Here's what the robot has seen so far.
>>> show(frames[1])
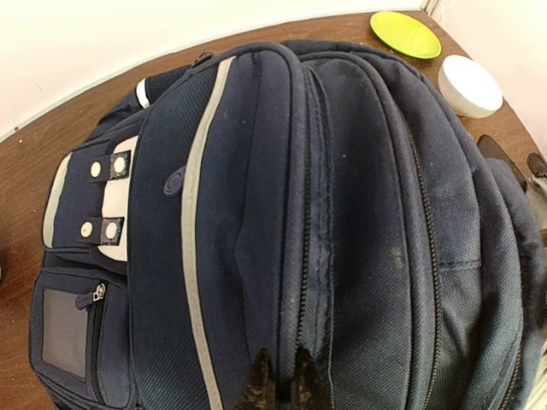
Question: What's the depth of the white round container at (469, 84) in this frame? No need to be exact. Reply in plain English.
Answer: Maybe 359 mm.

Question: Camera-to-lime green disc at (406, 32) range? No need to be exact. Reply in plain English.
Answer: The camera is 461 mm from the lime green disc at (406, 32).

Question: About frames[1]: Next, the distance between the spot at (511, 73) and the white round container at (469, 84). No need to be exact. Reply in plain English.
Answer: approx 259 mm

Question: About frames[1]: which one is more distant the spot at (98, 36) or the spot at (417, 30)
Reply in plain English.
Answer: The more distant is the spot at (417, 30).

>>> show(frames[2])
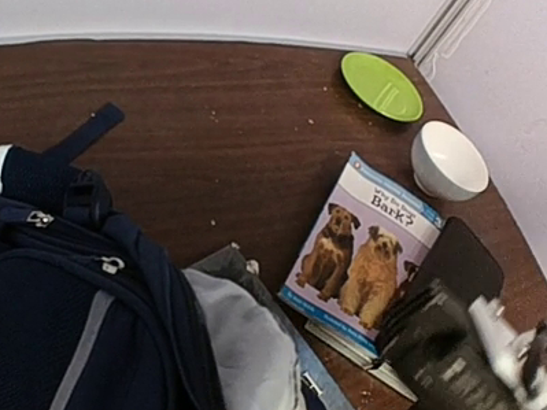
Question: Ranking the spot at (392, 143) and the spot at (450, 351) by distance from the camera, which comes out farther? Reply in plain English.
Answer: The spot at (392, 143), I'd say.

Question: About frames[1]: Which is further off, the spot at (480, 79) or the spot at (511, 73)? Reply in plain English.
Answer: The spot at (511, 73) is farther.

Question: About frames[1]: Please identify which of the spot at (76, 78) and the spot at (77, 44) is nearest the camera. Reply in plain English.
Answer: The spot at (77, 44) is in front.

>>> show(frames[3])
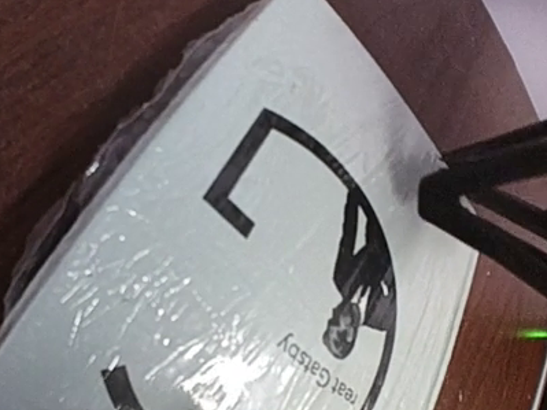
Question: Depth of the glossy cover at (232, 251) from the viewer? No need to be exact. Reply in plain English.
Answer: Maybe 115 mm.

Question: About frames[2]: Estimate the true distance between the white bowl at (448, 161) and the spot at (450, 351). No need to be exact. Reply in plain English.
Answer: Straight line: 540 mm.

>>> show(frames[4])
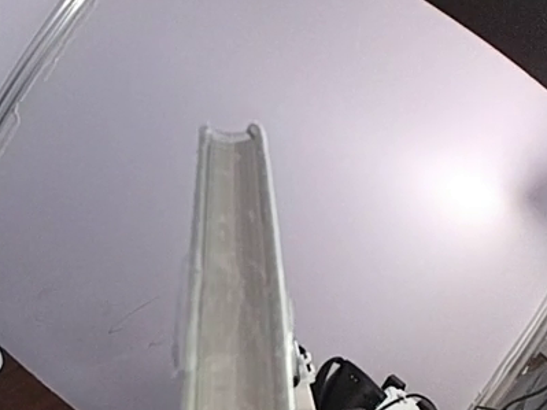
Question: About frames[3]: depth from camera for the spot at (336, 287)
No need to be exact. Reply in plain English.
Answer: The camera is 138 mm from the spot at (336, 287).

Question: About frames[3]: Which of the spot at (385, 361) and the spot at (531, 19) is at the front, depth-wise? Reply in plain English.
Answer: It's the spot at (385, 361).

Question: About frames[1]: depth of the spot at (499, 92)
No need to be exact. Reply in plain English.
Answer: Its depth is about 357 mm.

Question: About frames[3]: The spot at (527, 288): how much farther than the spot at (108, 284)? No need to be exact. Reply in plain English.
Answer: Roughly 210 mm farther from the camera.

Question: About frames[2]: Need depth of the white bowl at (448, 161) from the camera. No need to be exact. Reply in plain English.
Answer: It's roughly 613 mm from the lens.

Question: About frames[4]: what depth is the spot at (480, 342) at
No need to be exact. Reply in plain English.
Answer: Estimated at 721 mm.

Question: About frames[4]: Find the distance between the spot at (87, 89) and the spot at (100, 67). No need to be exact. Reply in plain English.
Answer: About 47 mm.

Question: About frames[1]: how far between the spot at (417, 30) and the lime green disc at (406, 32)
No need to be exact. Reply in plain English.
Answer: I'd say 36 mm.

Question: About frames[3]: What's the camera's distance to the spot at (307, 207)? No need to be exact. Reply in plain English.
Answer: Around 135 mm.

